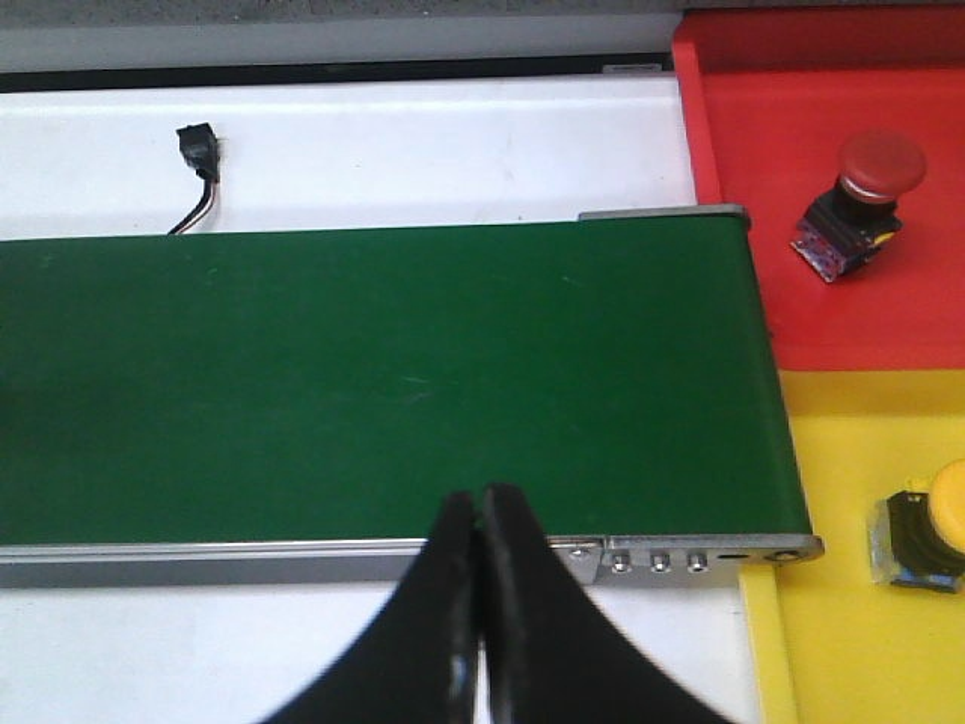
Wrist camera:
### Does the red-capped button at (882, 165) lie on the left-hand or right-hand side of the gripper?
Right

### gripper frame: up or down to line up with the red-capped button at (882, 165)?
Up

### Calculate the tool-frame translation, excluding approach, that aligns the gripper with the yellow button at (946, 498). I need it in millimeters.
Right by 166 mm, down by 77 mm

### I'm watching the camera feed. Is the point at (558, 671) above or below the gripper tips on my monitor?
Below

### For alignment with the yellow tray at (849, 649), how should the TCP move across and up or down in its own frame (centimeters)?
Right by 15.2 cm, down by 16.0 cm

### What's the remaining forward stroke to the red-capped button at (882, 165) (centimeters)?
25.6 cm

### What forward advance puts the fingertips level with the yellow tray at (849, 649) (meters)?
0.153 m

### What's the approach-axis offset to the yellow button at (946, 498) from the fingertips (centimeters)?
13.9 cm

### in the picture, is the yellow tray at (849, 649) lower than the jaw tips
Yes

